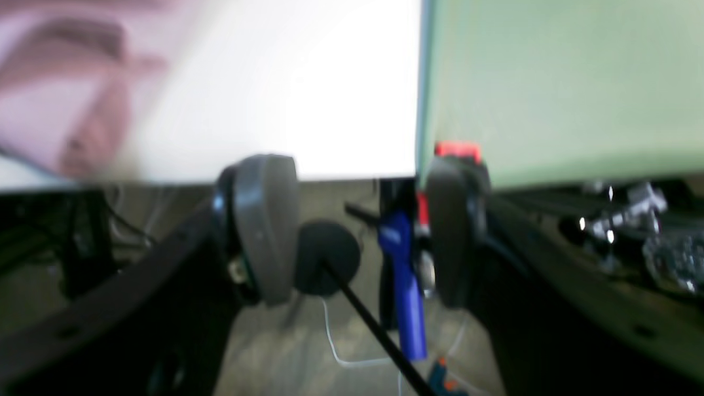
Question: The shirt at pixel (38, 71) and the blue clamp at pixel (402, 279): how much farther off is the second one?
[A] 10.8 cm
[B] 4.1 cm
[C] 2.5 cm
[D] 6.6 cm
Answer: [A] 10.8 cm

Question: how far the shirt at pixel (38, 71) from the blue clamp at pixel (402, 279)
[A] 14.7 cm
[B] 23.2 cm
Answer: [B] 23.2 cm

Question: how far the spot at (543, 22) from the spot at (461, 391)
[A] 849.1 cm
[B] 233.7 cm
[C] 122.6 cm
[D] 445.4 cm
Answer: [C] 122.6 cm

